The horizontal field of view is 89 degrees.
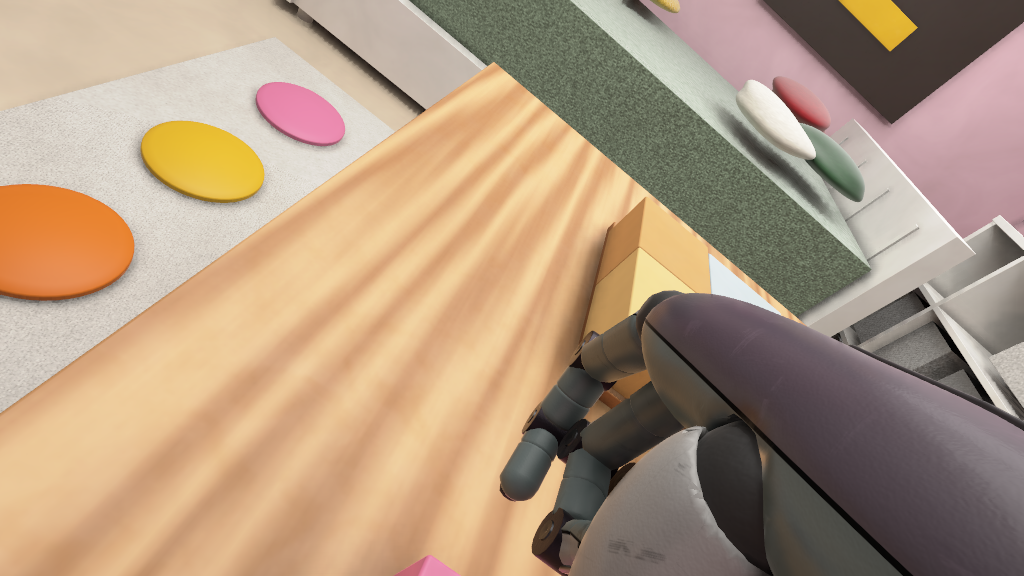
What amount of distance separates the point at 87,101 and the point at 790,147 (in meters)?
2.107

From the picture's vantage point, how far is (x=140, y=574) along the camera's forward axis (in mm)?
199

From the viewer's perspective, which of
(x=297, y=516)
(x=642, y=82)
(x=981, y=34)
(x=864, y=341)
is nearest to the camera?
(x=297, y=516)

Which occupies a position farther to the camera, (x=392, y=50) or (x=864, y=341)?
(x=864, y=341)

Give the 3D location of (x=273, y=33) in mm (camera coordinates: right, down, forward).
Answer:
(-848, -905, 1851)

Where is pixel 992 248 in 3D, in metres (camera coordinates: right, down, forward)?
(1.974, -0.162, 2.138)

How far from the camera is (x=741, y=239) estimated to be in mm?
2069

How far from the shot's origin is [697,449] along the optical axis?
0.083 meters

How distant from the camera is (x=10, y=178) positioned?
101.3cm

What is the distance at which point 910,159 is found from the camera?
314.5cm

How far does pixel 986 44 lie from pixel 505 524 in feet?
12.293

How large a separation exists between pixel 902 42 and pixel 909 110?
1.271ft

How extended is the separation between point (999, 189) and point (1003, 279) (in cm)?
168.0

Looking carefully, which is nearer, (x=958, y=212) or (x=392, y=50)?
(x=392, y=50)

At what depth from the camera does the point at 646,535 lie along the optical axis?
0.256 feet

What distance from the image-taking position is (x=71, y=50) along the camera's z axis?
1302 millimetres

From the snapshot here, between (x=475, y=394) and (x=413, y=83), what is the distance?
190.1cm

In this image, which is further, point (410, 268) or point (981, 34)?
point (981, 34)

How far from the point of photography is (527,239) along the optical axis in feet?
1.649

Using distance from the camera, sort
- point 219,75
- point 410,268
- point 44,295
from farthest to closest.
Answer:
point 219,75 > point 44,295 > point 410,268

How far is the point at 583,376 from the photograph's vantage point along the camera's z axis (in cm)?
18.0

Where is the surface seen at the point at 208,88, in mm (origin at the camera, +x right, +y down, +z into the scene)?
(-858, -564, 1471)

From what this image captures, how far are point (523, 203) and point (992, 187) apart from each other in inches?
152.84
